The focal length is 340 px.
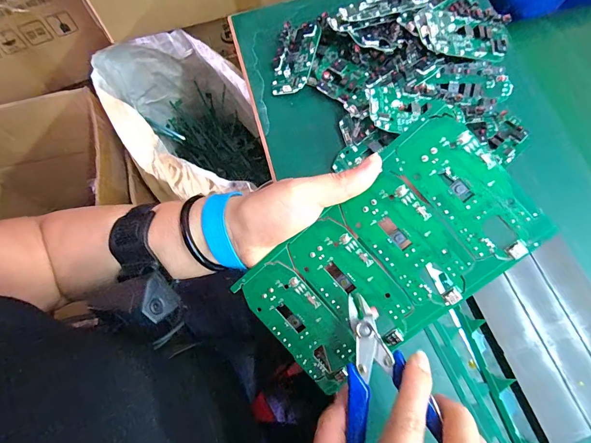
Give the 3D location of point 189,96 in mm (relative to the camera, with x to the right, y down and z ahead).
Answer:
(-232, -273, 750)

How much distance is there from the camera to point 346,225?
233 mm

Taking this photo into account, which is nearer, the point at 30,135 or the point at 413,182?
the point at 413,182

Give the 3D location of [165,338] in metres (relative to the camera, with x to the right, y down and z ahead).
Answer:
(-0.145, 0.131, 0.384)

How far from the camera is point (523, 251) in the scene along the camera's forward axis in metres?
0.212

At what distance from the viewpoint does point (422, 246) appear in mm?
226

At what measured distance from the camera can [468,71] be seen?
33.3 cm

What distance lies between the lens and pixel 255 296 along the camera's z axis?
0.833 feet

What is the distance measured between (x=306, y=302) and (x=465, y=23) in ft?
1.005

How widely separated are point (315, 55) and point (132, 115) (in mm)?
339

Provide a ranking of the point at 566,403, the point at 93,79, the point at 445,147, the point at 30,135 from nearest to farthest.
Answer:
the point at 445,147 → the point at 566,403 → the point at 93,79 → the point at 30,135

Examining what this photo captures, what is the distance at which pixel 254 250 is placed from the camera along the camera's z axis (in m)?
0.242

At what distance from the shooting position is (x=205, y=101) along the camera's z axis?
30.16 inches

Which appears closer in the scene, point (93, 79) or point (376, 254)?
point (376, 254)

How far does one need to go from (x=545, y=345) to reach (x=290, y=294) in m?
0.214

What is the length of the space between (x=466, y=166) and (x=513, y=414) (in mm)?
207

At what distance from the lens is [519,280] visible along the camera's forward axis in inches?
11.68

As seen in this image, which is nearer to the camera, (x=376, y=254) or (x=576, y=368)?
(x=376, y=254)

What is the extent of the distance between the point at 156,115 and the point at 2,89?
278 millimetres

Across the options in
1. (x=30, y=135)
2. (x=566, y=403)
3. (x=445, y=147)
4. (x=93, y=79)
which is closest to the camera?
(x=445, y=147)

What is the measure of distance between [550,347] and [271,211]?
0.254 meters

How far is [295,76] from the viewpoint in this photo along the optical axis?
0.372 metres

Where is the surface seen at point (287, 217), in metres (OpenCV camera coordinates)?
(-0.005, -0.002, 0.217)
